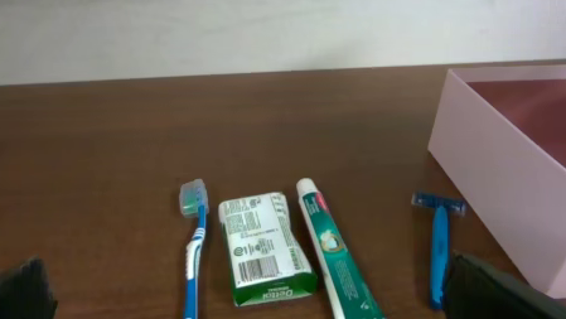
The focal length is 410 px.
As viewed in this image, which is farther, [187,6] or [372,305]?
[187,6]

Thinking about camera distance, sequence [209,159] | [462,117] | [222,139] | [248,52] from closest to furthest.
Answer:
1. [462,117]
2. [209,159]
3. [222,139]
4. [248,52]

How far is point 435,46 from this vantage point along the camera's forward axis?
648 millimetres

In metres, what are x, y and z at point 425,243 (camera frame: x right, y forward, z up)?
(0.114, 0.343, -0.067)

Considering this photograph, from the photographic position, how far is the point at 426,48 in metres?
0.648

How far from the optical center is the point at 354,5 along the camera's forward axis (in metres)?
0.592

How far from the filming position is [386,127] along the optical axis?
496 mm

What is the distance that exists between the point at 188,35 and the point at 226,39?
0.183ft

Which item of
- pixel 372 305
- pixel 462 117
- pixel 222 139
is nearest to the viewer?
pixel 372 305

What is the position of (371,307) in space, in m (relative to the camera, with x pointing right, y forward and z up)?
(0.057, 0.281, -0.097)

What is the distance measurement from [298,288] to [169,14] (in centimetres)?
43.7

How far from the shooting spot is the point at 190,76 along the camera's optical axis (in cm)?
61.4

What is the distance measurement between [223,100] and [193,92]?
51 mm

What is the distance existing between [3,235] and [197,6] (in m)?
0.380

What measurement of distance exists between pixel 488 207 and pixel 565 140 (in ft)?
0.590

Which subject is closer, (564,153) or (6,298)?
(6,298)

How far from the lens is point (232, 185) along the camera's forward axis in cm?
39.6

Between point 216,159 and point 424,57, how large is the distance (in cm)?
40.4

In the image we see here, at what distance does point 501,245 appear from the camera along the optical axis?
341 millimetres

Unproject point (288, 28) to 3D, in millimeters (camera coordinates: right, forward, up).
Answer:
(7, 598, 194)

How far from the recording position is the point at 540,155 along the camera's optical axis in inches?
11.41

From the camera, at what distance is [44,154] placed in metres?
0.433
